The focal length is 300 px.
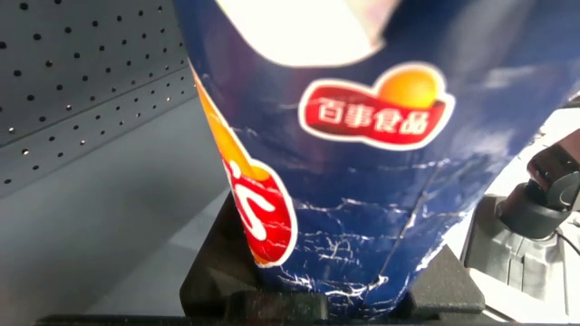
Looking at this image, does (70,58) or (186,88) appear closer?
(70,58)

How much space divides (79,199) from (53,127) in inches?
3.03

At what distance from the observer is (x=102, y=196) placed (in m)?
0.313

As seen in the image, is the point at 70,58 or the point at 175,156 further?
the point at 175,156

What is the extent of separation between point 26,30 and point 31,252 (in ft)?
0.617

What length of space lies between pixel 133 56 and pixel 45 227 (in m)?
0.198

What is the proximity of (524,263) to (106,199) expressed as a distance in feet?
2.012

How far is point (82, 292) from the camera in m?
0.251

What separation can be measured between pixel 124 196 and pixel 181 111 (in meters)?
0.161

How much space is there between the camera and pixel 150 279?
272 mm

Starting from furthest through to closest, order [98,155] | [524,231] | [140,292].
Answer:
[524,231]
[98,155]
[140,292]

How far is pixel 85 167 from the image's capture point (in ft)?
1.087

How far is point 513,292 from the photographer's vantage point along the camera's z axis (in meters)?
0.443

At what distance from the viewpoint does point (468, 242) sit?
50.5 centimetres

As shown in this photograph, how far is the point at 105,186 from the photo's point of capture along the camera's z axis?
1.056 feet

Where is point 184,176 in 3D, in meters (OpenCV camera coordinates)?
(-0.127, 0.012, 0.357)

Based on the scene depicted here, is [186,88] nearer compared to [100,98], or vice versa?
[100,98]

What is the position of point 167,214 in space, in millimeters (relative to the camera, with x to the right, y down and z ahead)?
(-132, 52, 319)

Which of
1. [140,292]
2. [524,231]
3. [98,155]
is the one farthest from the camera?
[524,231]

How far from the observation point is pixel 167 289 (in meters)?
0.270

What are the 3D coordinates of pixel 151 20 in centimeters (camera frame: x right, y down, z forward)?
(-15.5, -16.3, 33.1)

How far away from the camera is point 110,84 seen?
32.5 cm

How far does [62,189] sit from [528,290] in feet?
2.098
